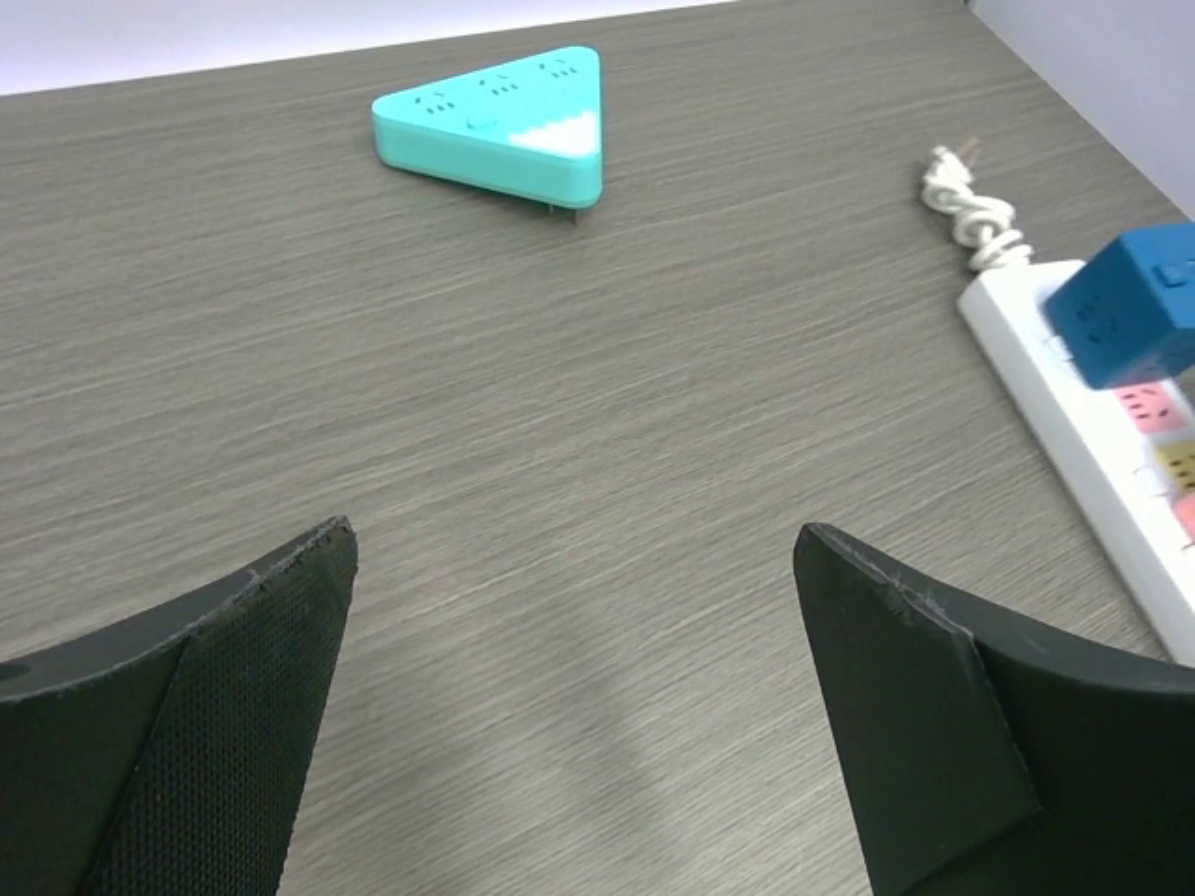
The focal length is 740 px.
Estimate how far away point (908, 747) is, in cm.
10.1
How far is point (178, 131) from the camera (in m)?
0.417
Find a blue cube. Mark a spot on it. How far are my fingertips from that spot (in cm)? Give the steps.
Where the fingertips would meet: at (582, 541), depth ≈ 14.9 cm
Blue cube: at (1123, 316), depth ≈ 36.6 cm
Ahead = object depth - fingertip depth = 36.6 - 14.9 = 21.7 cm
Right of the fingertips ≈ 26.8 cm
Down from the fingertips ≈ -8.7 cm
Total distance = √(ahead² + right² + down²) = √(21.7² + 26.8² + (-8.7)²) = 35.6 cm
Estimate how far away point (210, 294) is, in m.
0.366
